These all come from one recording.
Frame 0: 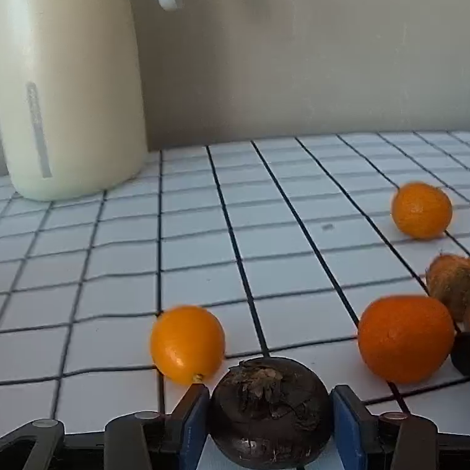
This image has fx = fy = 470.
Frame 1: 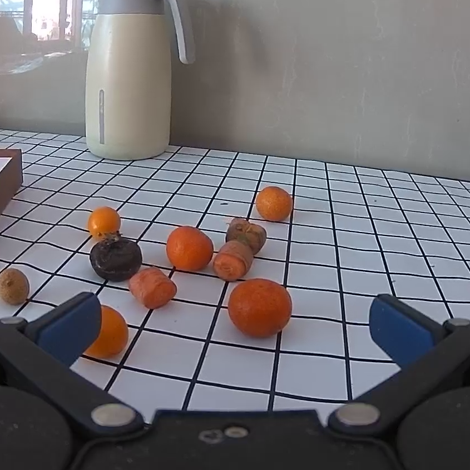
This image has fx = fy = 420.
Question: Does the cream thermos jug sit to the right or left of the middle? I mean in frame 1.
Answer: left

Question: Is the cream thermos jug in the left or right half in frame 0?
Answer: left

